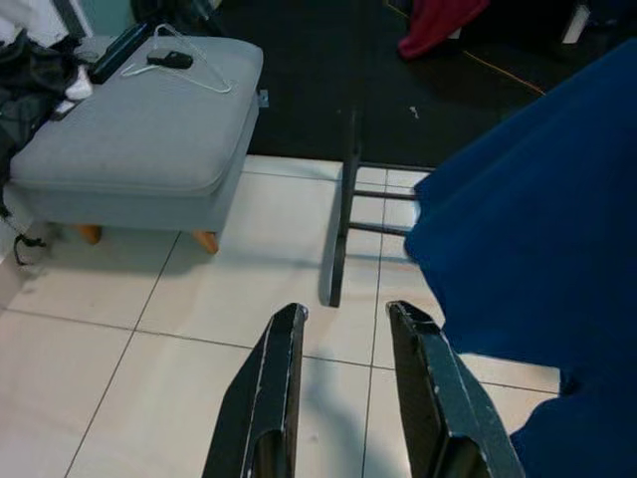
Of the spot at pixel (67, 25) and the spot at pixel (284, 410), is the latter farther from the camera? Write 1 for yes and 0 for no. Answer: 0
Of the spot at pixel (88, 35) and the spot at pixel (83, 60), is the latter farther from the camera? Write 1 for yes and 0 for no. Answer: 0
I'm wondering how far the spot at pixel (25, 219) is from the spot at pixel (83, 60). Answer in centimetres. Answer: From the spot at pixel (83, 60) to the spot at pixel (25, 219) it is 40 centimetres.
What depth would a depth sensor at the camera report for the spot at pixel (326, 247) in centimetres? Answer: Seen from the camera, the spot at pixel (326, 247) lies at a depth of 109 centimetres.
